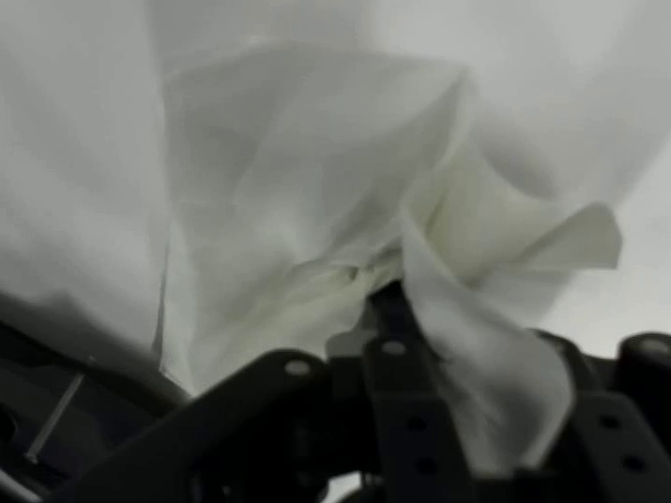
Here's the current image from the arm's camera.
- Please report the distance between the lens and the tissue at pixel (x=322, y=187).
- ~166mm
- Can you tell if the spot at pixel (x=6, y=406) is more than 100mm away from the camera? Reply YES or NO.
- YES
- Could you estimate how far the spot at pixel (x=559, y=394) is from the camera?
- ~109mm
- Could you figure out which of the spot at pixel (x=465, y=390) and the spot at pixel (x=372, y=129) is farther away?
- The spot at pixel (x=372, y=129)
- Which of the spot at pixel (x=503, y=68) or the spot at pixel (x=389, y=223) is the shorter distance from the camera?
- The spot at pixel (x=503, y=68)
- How much distance separates the camera from the spot at pixel (x=581, y=335)?
- ~179mm
